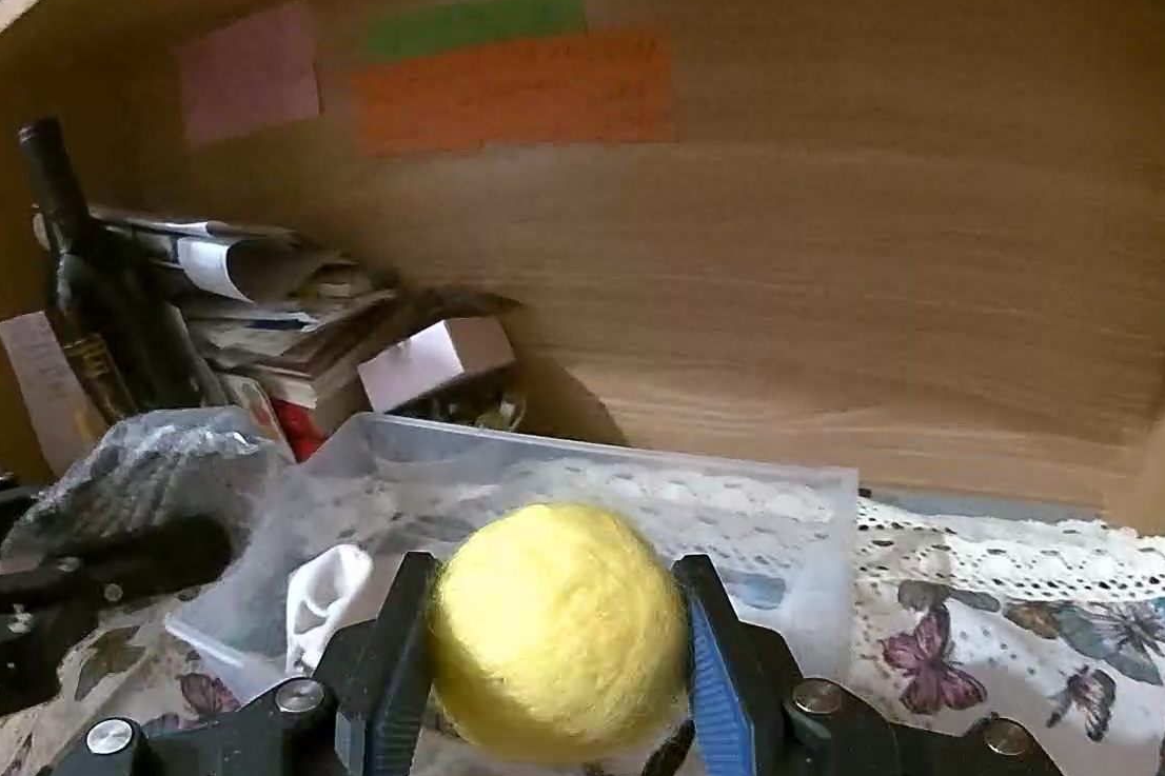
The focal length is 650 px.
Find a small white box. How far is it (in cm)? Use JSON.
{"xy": [461, 347], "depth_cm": 37.3}
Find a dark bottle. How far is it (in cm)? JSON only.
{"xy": [104, 309], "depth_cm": 30.5}
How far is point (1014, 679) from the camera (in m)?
0.214
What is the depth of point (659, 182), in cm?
34.4
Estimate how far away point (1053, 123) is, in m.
0.237
